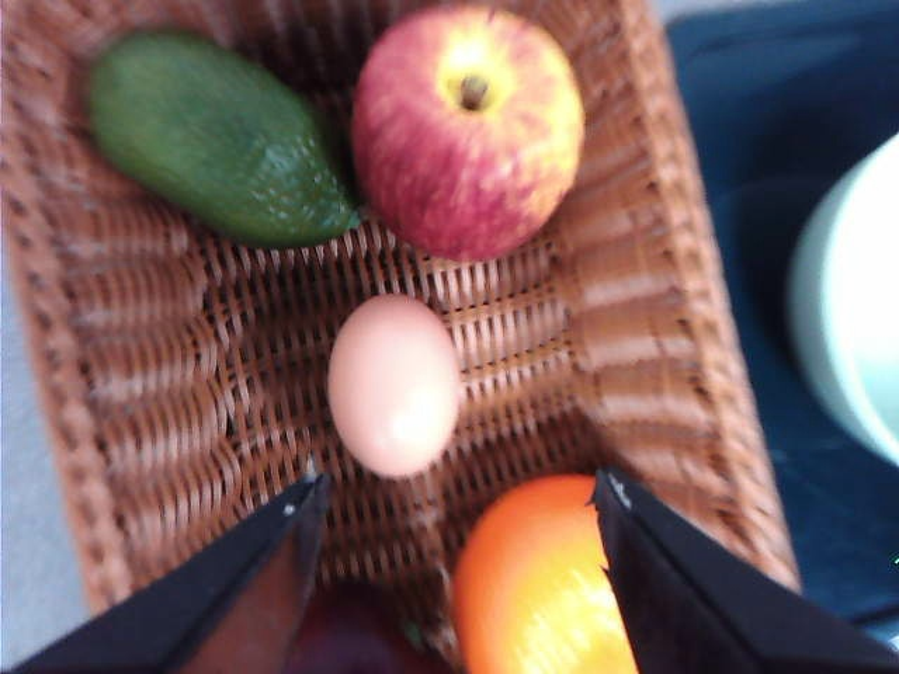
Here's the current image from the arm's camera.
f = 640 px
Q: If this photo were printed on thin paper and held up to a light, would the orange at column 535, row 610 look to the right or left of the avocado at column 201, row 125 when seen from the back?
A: left
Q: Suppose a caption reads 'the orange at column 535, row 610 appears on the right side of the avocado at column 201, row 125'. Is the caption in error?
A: no
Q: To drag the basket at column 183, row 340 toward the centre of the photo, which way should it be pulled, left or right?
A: right
